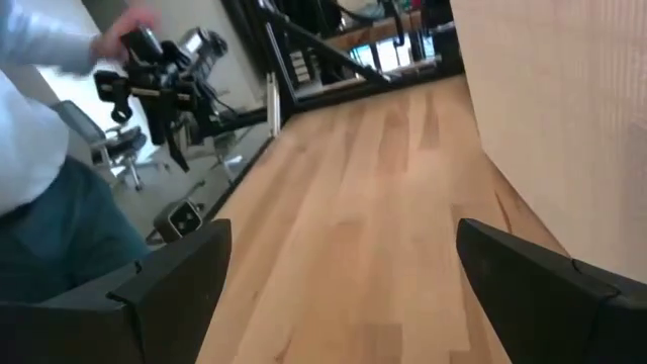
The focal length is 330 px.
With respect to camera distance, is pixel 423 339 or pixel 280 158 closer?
pixel 423 339

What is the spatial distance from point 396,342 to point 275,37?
644mm

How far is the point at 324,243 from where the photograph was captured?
34.3cm

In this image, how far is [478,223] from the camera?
3.93 inches

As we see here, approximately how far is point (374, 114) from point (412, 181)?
0.25m

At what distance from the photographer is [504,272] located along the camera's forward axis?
0.276 ft

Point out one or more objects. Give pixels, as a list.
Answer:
- person [45, 173]

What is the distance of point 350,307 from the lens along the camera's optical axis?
0.860 feet

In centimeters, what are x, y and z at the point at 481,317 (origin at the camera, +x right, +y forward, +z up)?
(10.7, 22.0, -9.2)

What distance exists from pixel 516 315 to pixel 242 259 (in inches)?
12.58

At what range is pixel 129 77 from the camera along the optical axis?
0.54 meters

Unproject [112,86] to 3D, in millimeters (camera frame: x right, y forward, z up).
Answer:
(-333, 519, 151)

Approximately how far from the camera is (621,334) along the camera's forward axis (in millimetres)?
56

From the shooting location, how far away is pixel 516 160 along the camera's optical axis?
0.29m

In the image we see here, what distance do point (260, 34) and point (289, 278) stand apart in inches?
21.78

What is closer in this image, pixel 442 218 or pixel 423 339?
pixel 423 339

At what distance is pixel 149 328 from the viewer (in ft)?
0.21
